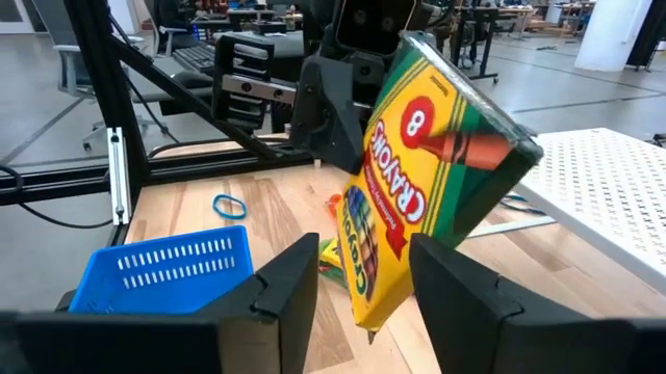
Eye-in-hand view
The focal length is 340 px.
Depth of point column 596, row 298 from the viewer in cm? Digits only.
36.9
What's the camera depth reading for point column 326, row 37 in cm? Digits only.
23.3
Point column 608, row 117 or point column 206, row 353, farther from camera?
point column 608, row 117
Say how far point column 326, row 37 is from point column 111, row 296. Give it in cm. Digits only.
32.0
